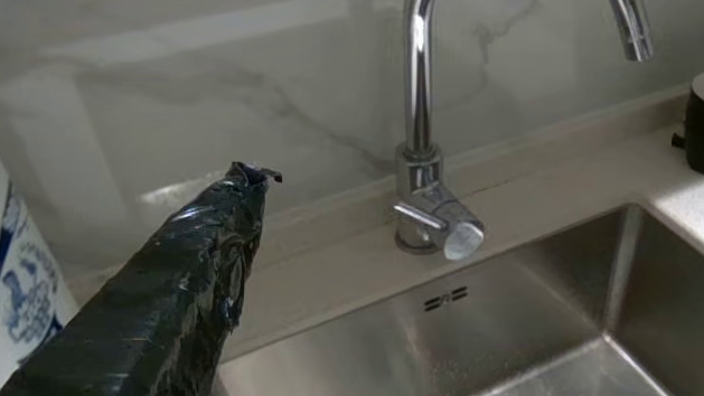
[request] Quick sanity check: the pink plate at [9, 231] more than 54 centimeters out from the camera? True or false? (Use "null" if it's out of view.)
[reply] null
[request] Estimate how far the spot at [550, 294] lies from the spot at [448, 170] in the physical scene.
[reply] roughly 18.1 centimeters
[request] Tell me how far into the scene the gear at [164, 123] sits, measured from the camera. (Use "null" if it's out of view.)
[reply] null
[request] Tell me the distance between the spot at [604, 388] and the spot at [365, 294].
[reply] roughly 33.7 centimeters
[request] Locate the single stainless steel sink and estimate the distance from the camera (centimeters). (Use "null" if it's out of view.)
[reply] [692, 329], 74.1 centimeters
